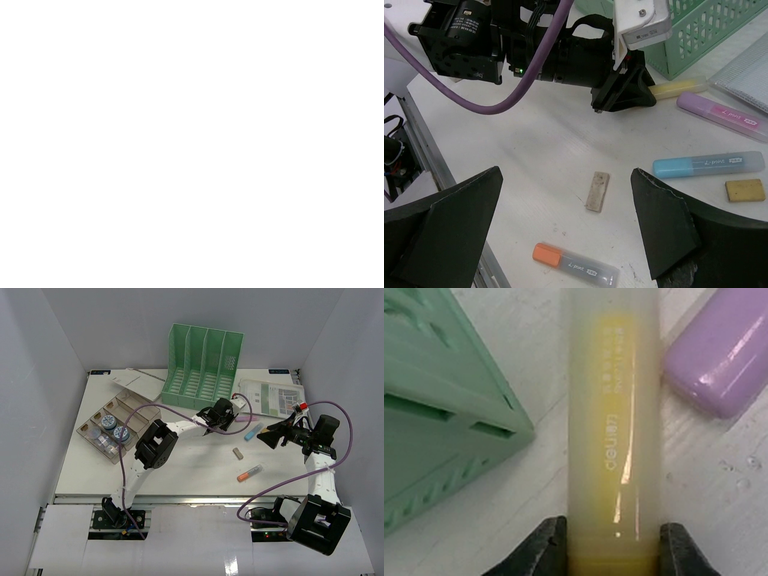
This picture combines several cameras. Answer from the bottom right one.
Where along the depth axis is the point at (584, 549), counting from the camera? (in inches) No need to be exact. 5 inches
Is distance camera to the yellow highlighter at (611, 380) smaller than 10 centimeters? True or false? false
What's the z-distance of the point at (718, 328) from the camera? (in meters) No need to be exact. 0.13 meters
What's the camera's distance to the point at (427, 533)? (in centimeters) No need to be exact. 16 centimeters
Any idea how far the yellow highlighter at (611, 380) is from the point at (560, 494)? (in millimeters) 36 millimeters
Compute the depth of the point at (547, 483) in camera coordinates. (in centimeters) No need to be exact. 16 centimeters
